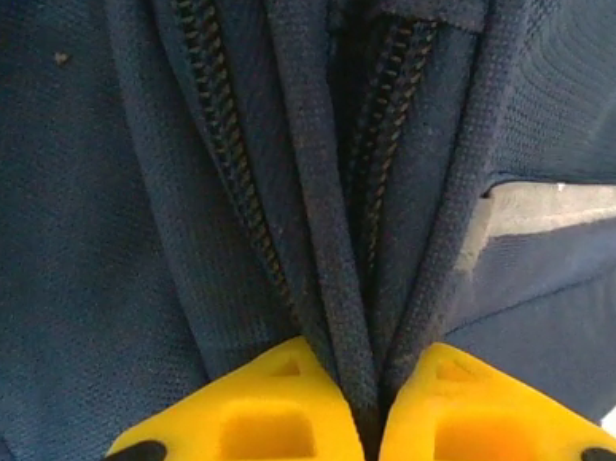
If I want the fingers aimed exactly at the zipper located at (201, 91), how do I shift them without going forward? In mm, please.
Answer:
Just 21 millimeters to the left and 45 millimeters up.
